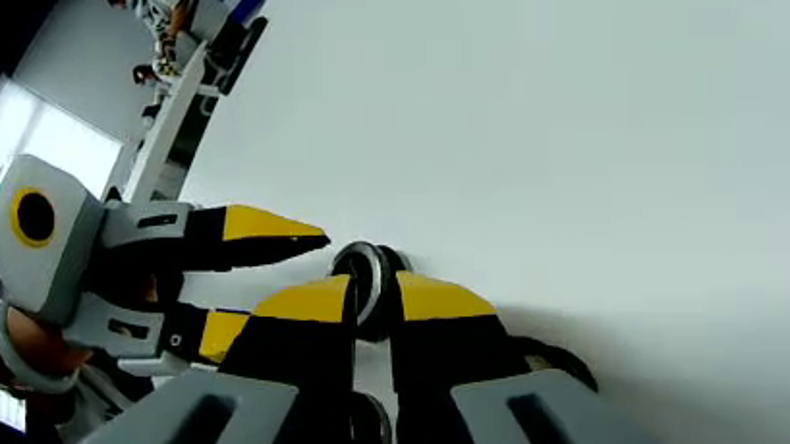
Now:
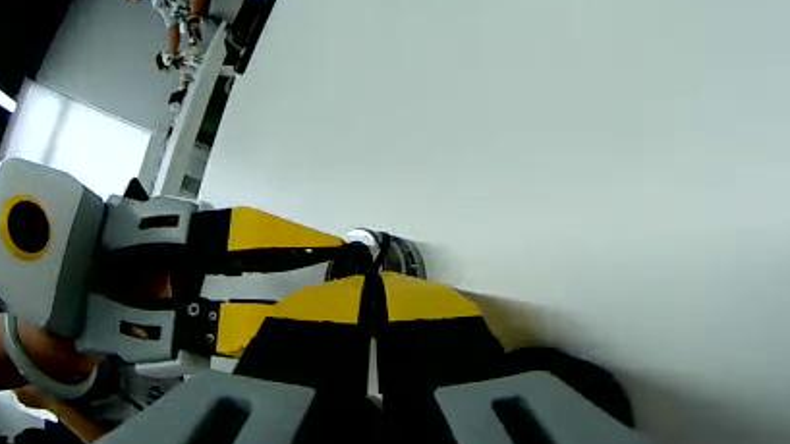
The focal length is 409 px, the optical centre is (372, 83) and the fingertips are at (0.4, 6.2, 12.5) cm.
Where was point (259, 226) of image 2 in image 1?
[255, 222]
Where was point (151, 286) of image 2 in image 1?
[139, 289]
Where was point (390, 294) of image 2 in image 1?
[405, 292]
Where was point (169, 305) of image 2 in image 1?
[155, 309]
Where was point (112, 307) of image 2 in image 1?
[103, 305]
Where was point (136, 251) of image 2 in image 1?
[132, 248]
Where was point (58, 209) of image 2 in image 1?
[64, 204]
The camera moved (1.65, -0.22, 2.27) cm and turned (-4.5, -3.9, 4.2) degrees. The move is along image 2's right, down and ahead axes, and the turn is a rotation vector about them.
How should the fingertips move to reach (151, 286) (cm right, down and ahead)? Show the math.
Same point in image 1: (139, 289)
Lens distortion: too large to triangulate
Estimated depth: about 16.7 cm
Right of the camera: about -11.2 cm
Down from the camera: about 10.3 cm
From the fingertips = (right, down, depth) - fingertips = (-11.2, 10.3, 16.7) - (0.4, 6.2, 12.5) = (-11.6, 4.1, 4.2) cm
Would closing now pinch that exact spot? no
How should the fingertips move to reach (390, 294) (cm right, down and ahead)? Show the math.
Same point in image 1: (405, 292)
Lens distortion: large, but it mostly cancels out here
With the camera's turn undone = (405, 292) rotated by (4.5, 3.9, -4.2) degrees = (445, 251)
Shift in x = 445 - 390 = 55 px
Pixels from centre = 445 - 372 = 73 px
Depth = (focal length * move right - pixels from centre * move ahead) / shift = (409 * 1.65 - 73 * 2.27) / 55 = (674.85 - 165.71) / 55 = 509.14 / 55 = 9.3 cm
Right of the camera: about 0.4 cm
Down from the camera: about 5.3 cm
From the fingertips = (right, down, depth) - fingertips = (0.4, 5.3, 9.3) - (0.4, 6.2, 12.5) = (0.0, -0.9, -3.2) cm
Would closing now pinch that exact spot? maybe
